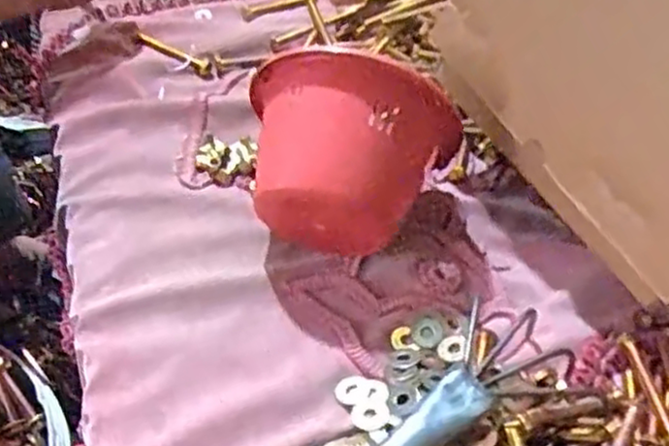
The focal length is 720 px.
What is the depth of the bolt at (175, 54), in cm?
80.4
